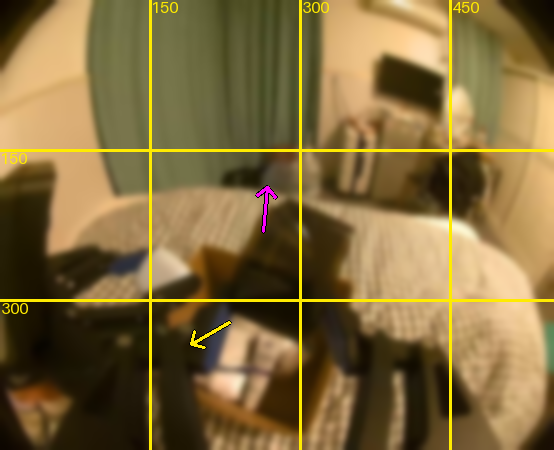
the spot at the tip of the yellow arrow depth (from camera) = 0.070 m
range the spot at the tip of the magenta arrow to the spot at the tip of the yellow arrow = 1.789 m
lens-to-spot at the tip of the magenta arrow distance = 1.808 m
